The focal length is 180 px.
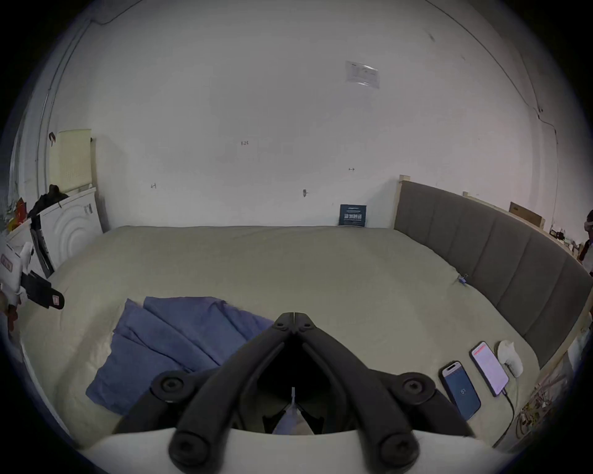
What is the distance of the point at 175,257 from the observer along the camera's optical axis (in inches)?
23.49

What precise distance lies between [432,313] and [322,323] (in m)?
0.31

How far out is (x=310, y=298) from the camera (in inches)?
17.63

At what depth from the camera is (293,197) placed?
0.98 meters

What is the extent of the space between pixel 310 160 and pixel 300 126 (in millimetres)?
199

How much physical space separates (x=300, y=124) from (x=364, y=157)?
1.350 feet

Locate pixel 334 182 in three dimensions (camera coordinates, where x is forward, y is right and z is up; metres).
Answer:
(0.967, 0.217, 0.317)

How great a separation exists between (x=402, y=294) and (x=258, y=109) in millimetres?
1046

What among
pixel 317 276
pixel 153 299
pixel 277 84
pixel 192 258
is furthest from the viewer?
pixel 277 84

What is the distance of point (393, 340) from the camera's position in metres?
0.31

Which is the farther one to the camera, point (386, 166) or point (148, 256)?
point (386, 166)

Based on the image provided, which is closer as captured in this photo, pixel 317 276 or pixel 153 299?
pixel 153 299

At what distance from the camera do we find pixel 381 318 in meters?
0.37

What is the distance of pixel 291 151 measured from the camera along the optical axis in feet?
2.89

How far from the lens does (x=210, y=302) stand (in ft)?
1.24

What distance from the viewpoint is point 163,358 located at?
0.21 m

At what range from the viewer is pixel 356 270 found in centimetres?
57.1

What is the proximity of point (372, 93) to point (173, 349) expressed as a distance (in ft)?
4.52

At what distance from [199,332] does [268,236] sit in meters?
0.57

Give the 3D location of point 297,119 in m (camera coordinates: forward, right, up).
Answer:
(0.807, 0.006, 0.633)

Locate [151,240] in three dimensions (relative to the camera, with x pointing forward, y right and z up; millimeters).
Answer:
(727, -771, -18)

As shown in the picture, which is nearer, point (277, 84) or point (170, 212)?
point (277, 84)

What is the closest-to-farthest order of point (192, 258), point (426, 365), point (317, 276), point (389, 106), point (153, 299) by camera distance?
1. point (426, 365)
2. point (153, 299)
3. point (317, 276)
4. point (192, 258)
5. point (389, 106)
